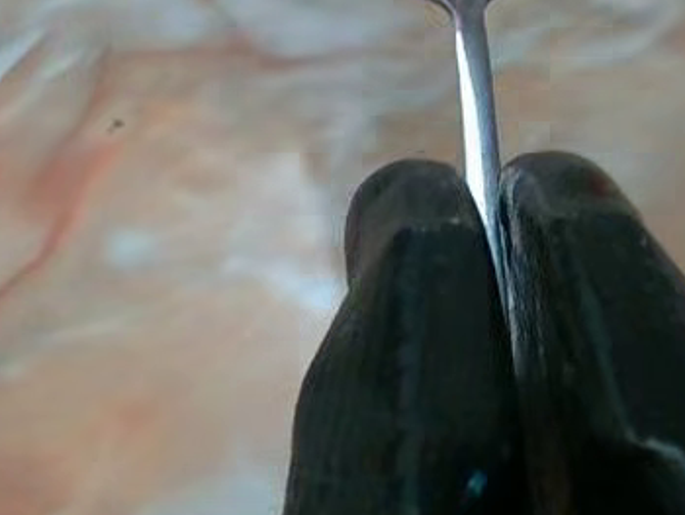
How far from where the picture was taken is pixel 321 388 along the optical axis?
0.07 m

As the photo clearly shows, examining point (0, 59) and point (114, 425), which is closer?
point (114, 425)

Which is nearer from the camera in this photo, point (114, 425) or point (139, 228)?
point (114, 425)

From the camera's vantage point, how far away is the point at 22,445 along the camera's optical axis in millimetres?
160

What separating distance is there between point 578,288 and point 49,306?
14.1 cm

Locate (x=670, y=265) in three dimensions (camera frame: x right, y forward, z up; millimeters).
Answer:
(29, 70, -1)

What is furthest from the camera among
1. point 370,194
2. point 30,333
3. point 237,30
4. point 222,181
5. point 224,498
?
point 237,30

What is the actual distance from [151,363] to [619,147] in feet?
0.39

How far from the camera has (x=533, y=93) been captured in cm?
20.1

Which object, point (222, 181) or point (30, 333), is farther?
point (222, 181)

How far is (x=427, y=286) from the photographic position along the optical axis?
0.07m

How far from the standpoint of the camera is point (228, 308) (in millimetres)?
173

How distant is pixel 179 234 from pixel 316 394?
12.6cm

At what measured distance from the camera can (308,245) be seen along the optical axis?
0.18 m

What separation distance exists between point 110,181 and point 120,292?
0.04 meters

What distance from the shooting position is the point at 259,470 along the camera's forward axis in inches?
6.00

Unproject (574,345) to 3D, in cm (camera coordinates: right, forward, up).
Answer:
(1.9, 6.3, -0.7)

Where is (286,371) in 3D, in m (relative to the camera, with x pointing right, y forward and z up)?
(-0.011, 0.163, -0.023)

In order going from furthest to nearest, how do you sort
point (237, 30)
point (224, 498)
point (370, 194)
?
point (237, 30), point (224, 498), point (370, 194)

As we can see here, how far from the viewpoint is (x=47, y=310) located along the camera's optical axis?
0.18 meters

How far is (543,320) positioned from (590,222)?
0.01 meters

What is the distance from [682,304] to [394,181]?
3.8 cm

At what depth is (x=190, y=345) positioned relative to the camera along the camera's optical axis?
0.554ft
